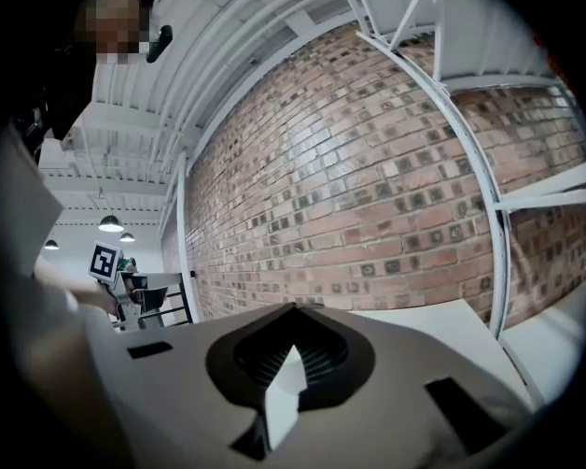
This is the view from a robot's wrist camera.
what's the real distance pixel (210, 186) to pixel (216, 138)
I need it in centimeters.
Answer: roughly 49 cm
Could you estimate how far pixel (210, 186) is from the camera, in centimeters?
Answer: roughly 116 cm
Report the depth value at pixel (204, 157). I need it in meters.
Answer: roughly 1.30 m
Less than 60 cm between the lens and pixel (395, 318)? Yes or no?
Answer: yes
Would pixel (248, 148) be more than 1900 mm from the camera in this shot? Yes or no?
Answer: no
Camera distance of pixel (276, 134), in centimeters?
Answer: roughly 66 cm
